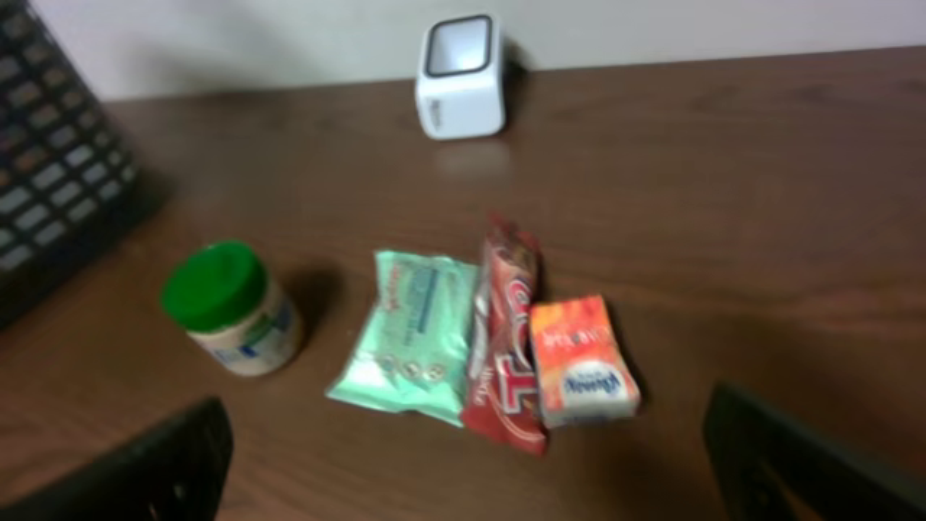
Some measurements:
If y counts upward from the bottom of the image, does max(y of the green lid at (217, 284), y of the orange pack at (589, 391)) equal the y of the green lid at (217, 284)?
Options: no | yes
yes
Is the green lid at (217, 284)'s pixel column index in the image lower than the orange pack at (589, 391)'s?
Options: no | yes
yes
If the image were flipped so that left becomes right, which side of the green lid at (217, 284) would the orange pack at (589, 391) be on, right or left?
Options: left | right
left
